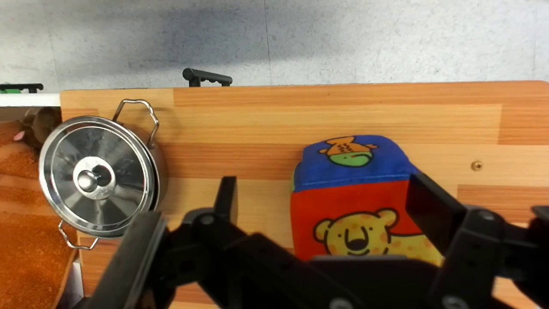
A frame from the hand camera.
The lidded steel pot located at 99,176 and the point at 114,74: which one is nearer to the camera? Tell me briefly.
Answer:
Should be the lidded steel pot located at 99,176.
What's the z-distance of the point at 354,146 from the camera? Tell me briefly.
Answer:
8.4 inches.
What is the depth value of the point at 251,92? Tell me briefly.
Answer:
That's 10.2 inches.
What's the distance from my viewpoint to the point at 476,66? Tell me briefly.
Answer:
It's about 28.0 inches away.
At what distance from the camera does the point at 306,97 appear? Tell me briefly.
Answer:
I'd estimate 10.0 inches.
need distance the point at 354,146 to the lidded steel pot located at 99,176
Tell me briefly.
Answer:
Looks like 8.1 inches.
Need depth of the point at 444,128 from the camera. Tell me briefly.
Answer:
The point at 444,128 sits about 9.5 inches away.
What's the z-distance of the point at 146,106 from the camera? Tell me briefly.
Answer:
The camera is 10.8 inches from the point at 146,106.
